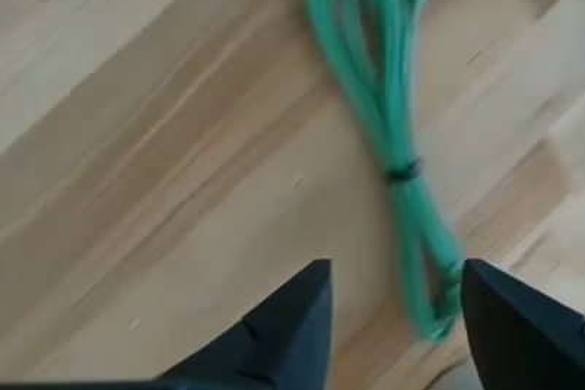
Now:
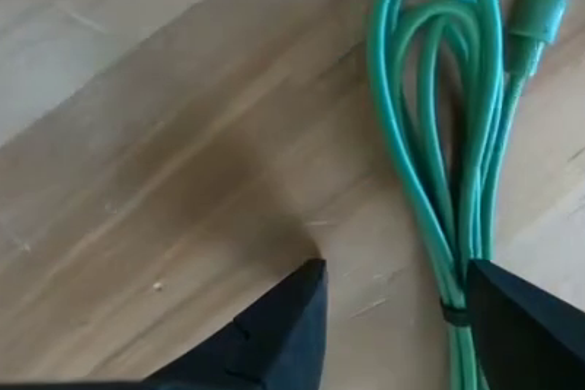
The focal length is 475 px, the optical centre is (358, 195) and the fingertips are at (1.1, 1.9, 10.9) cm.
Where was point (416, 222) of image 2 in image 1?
[357, 117]
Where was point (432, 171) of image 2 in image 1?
[366, 76]
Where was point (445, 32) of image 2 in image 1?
out of view
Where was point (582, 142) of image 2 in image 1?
[474, 52]
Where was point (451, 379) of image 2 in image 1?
[396, 223]
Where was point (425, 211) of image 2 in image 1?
[364, 102]
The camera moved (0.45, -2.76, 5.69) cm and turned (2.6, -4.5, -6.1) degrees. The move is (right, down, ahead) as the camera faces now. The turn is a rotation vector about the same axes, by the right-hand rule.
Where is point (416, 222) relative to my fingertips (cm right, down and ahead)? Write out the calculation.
In image 1: (357, 117)
Lens distortion: small
Corrected for the turn = (357, 117) rotated by (-2.6, 4.5, 6.1) degrees = (401, 141)
Parallax in y = 141 - 222 = -81 px
Pixels from centre = 141 - 195 = -54 px
Depth = (focal length * move down - pixels from centre * move ahead) / parallax = (475 * (-2.76) - (-54) * 5.69) / (-81) = (-1311 - (-307.26)) / (-81) = -1003.74 / (-81) = 12.4 cm
Right of the camera = (x - centre x) * depth / focal length = (416 - 358) * 12.4 / 475 = 1.5 cm
Down from the camera = (y - centre y) * depth / focal length = (222 - 195) * 12.4 / 475 = 0.7 cm
From the fingertips = (right, down, depth) - fingertips = (1.5, 0.7, 12.4) - (1.1, 1.9, 10.9) = (0.4, -1.2, 1.5) cm
Would closing now pinch that exact spot? no
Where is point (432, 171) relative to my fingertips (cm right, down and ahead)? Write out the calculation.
In image 1: (366, 76)
Lens distortion: small
Corrected for the turn = (366, 76) rotated by (-2.6, 4.5, 6.1) degrees = (415, 102)
Parallax in y = 102 - 171 = -69 px
Pixels from centre = 102 - 195 = -93 px
Depth = (focal length * move down - pixels from centre * move ahead) / parallax = (475 * (-2.76) - (-93) * 5.69) / (-69) = (-1311 - (-529.17)) / (-69) = -781.83 / (-69) = 11.3 cm
Right of the camera = (x - centre x) * depth / focal length = (432 - 358) * 11.3 / 475 = 1.8 cm
Down from the camera = (y - centre y) * depth / focal length = (171 - 195) * 11.3 / 475 = -0.6 cm
From the fingertips = (right, down, depth) - fingertips = (1.8, -0.6, 11.3) - (1.1, 1.9, 10.9) = (0.7, -2.5, 0.4) cm
Would closing now pinch that exact spot? no
